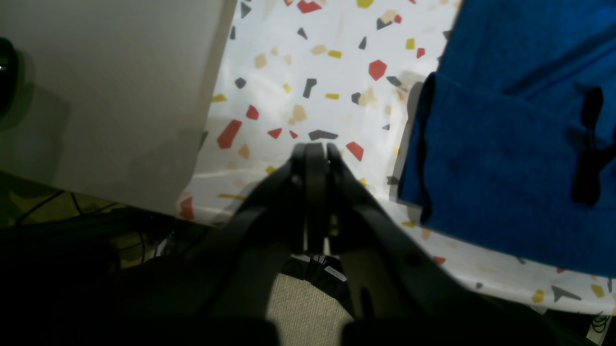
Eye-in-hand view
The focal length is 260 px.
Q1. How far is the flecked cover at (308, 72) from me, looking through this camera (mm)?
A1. 184 mm

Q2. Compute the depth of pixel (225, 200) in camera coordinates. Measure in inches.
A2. 6.4 in

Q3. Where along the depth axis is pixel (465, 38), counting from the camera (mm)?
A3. 185 mm

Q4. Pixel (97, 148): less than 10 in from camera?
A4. yes

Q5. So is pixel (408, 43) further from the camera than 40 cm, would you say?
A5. no

